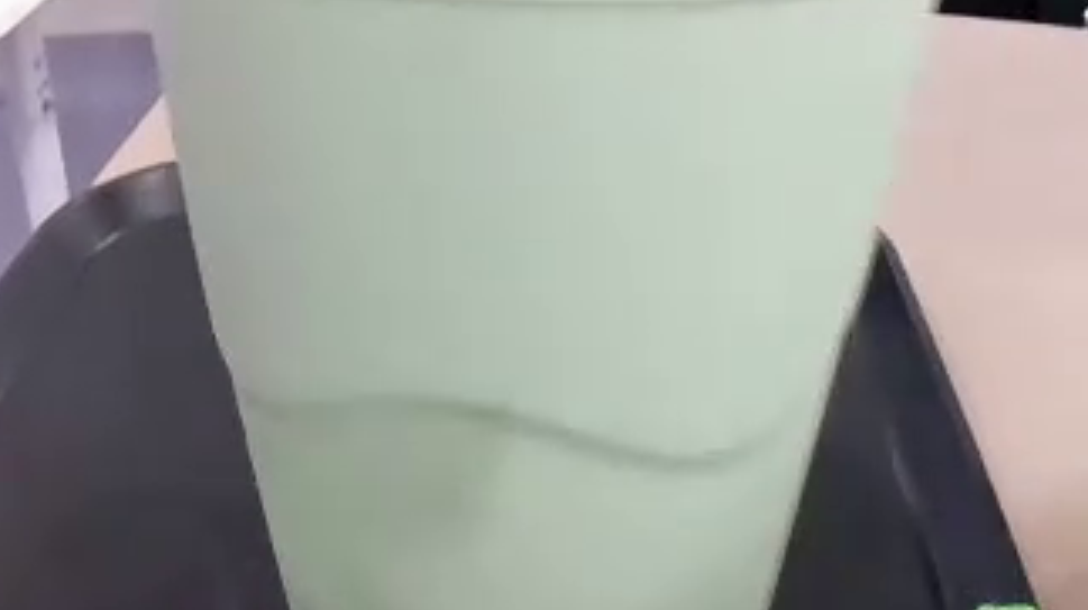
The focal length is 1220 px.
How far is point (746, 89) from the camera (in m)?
0.099
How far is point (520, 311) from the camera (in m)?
0.107
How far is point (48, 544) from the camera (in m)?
0.256
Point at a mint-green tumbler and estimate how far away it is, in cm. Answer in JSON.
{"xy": [537, 89], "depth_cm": 9.4}
